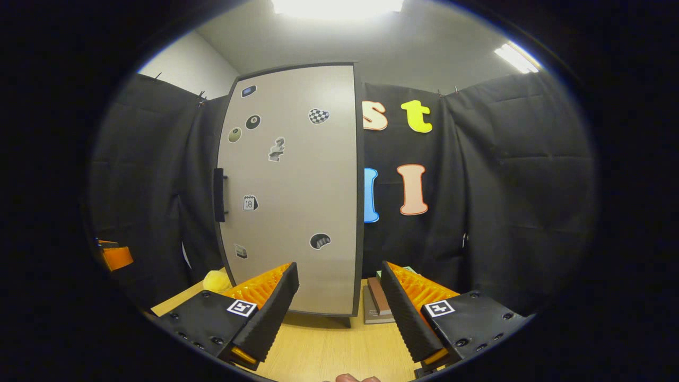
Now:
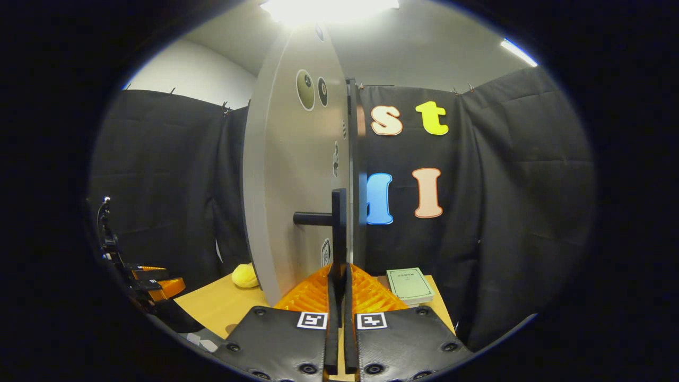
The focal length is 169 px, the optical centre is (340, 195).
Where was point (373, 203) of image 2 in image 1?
hidden
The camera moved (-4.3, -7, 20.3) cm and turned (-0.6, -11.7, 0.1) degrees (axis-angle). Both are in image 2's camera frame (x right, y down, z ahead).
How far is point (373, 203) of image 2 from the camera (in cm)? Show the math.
Match in image 1: hidden, so can't triangulate
Estimated depth ≈ 89.9 cm
